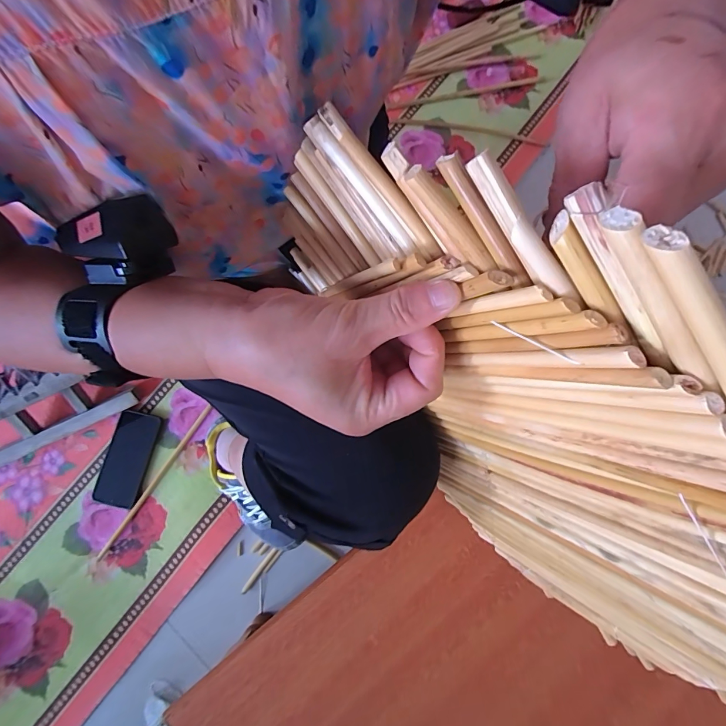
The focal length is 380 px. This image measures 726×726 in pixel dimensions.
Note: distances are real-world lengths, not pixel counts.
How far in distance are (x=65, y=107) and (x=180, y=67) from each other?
0.050 metres

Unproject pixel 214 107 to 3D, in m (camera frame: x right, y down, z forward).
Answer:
(-0.075, -0.129, 0.191)

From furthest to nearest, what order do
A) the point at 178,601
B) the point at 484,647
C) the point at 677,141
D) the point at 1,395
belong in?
1. the point at 178,601
2. the point at 1,395
3. the point at 484,647
4. the point at 677,141

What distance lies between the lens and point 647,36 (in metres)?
0.136

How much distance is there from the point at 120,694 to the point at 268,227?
2.516 feet

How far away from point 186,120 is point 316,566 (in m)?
0.651

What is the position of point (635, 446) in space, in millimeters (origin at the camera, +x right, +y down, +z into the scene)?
(103, 32, 144)

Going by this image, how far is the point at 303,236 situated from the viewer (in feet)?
0.922

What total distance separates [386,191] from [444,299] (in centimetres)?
5.8

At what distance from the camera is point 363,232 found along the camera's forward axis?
219mm

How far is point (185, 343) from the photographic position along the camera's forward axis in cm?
18.5

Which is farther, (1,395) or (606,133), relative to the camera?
(1,395)

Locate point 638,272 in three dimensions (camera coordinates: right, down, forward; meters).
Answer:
(0.080, -0.026, 0.111)

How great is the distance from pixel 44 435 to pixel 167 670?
44.8cm

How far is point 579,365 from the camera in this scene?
0.135m

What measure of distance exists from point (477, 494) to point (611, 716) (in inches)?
12.29

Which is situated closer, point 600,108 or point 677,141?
point 677,141

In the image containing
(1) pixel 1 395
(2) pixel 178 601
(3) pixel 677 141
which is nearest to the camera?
(3) pixel 677 141

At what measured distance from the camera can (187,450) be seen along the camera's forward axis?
684 millimetres

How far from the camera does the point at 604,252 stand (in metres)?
0.118

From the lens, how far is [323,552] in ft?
2.119

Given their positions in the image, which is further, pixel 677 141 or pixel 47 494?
pixel 47 494

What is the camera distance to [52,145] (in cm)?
17.7
